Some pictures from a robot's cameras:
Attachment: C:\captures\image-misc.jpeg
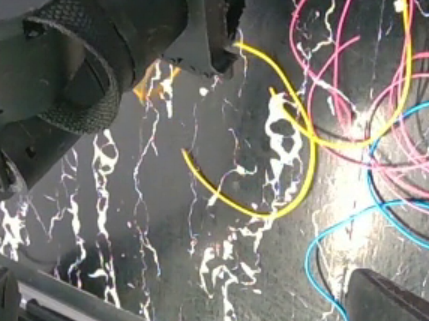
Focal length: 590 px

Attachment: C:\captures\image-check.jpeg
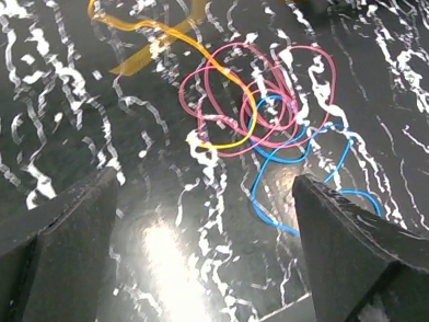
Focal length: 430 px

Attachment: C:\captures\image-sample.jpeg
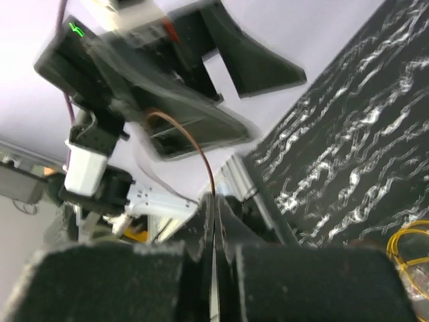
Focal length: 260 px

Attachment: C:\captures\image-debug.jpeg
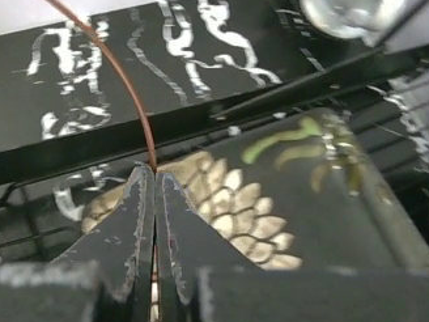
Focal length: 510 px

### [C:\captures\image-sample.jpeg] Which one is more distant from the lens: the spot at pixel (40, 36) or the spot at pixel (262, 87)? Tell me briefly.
The spot at pixel (40, 36) is more distant.

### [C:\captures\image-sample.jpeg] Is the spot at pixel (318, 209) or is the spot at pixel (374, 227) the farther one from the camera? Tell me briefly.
My answer is the spot at pixel (318, 209).

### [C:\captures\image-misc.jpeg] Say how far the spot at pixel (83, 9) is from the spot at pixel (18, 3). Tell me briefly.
I'd say 2.2 centimeters.

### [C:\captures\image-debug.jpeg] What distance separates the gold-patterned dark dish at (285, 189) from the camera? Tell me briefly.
The gold-patterned dark dish at (285, 189) sits about 33.1 centimeters away.

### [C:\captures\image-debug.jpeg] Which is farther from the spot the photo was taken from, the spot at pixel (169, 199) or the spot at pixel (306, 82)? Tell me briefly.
It would be the spot at pixel (306, 82).

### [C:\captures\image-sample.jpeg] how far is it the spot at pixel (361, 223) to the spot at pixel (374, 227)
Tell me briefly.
roughly 2.4 centimeters

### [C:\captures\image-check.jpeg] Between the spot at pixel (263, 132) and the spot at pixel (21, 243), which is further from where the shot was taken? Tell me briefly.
the spot at pixel (263, 132)

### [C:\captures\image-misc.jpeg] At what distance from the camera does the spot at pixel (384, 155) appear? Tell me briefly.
About 33.4 centimeters from the camera.

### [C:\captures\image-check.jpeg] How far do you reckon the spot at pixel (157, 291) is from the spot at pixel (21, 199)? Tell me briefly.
15.3 centimeters or so.

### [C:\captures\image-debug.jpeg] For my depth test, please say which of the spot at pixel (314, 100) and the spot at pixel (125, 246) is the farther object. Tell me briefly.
The spot at pixel (314, 100) sits farther back.

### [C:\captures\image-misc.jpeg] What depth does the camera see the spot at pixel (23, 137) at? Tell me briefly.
I'd say 21.0 centimeters.

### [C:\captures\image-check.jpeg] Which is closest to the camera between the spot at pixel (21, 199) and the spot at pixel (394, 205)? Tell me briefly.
It's the spot at pixel (21, 199).

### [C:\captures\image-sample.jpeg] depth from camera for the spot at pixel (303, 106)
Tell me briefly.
Estimated at 72.9 centimeters.

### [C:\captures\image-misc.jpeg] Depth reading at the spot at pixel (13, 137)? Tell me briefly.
I'd say 20.7 centimeters.

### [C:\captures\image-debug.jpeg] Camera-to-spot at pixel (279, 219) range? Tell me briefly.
It's roughly 32.2 centimeters from the lens.

